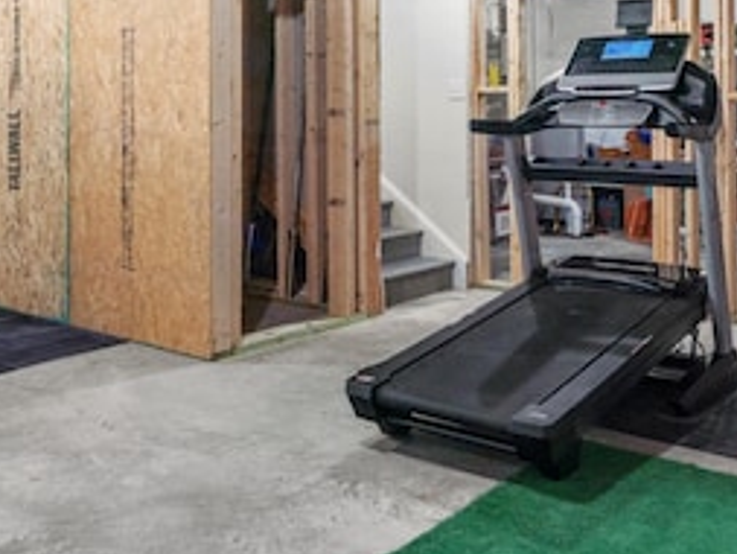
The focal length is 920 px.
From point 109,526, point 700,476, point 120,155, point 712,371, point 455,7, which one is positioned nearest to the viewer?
point 109,526

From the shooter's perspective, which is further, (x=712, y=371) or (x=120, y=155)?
(x=120, y=155)

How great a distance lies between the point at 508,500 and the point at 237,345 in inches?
84.3

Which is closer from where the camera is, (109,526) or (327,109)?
(109,526)

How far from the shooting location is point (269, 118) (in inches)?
256

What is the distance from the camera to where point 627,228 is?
30.6 feet

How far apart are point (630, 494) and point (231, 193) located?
2.45 meters

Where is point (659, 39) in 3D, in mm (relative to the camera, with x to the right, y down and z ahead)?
(1235, -1027, 3982)

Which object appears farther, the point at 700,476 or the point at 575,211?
the point at 575,211

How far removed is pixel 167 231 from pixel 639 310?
2365 millimetres

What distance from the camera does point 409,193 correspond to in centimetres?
679

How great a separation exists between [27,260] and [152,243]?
1.19 metres

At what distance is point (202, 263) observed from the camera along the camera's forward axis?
4.69m

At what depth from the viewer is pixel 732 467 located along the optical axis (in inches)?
136

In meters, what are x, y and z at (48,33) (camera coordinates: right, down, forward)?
(-1.93, -1.46, 5.24)

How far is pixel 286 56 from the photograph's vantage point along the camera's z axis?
600cm

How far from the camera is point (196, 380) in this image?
4.37 m

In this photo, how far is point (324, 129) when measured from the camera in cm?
578

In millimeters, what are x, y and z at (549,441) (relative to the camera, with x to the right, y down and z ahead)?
(560, 509, 3073)

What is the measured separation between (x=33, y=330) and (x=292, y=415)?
83.4 inches

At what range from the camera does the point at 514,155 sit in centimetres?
426

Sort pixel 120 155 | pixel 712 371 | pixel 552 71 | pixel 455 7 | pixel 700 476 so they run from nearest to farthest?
pixel 700 476
pixel 712 371
pixel 120 155
pixel 455 7
pixel 552 71

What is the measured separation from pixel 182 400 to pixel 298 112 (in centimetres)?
262
